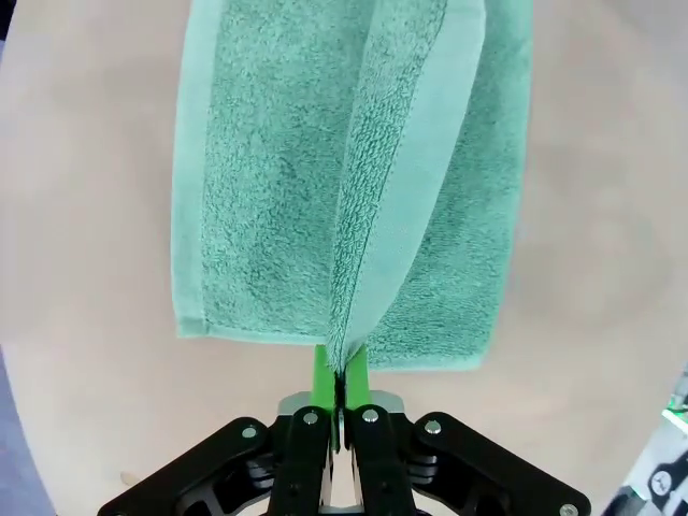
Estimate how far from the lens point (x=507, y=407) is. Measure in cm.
It's about 24.6 centimetres away.
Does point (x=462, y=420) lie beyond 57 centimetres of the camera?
No
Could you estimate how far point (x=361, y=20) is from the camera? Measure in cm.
The camera is 17.1 centimetres from point (x=361, y=20).
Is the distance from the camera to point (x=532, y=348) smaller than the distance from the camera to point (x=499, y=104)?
No
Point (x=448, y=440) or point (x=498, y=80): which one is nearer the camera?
Point (x=448, y=440) is closest.
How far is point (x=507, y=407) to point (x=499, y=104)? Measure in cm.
I'd say 19.9 centimetres.
